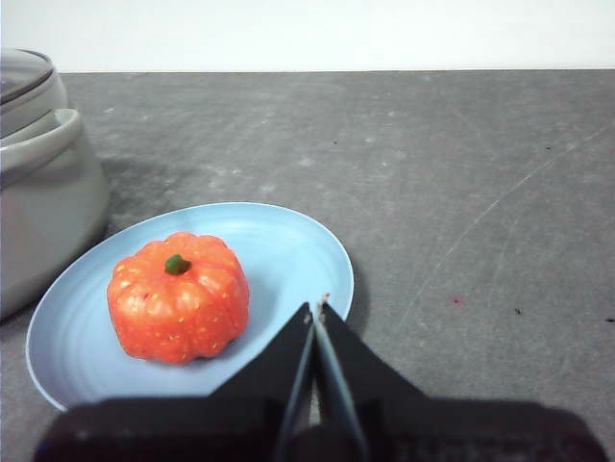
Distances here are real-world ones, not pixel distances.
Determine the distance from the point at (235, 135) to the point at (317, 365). 0.475 meters
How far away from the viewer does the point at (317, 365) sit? 0.111 meters
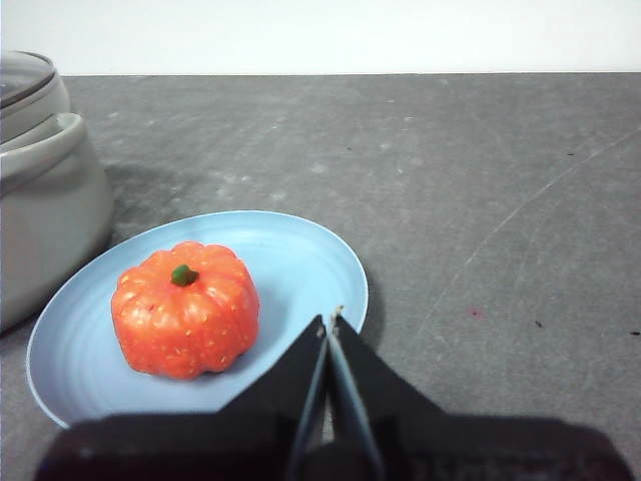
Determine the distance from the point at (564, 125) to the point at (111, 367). 0.504 meters
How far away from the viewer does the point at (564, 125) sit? 0.510 meters
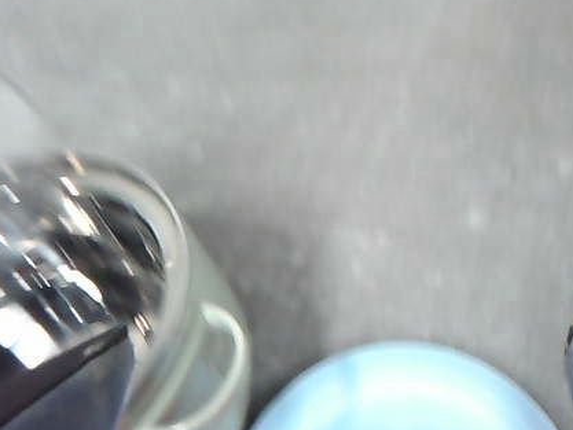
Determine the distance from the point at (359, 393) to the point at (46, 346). 0.228 meters
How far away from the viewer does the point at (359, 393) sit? 0.399 meters
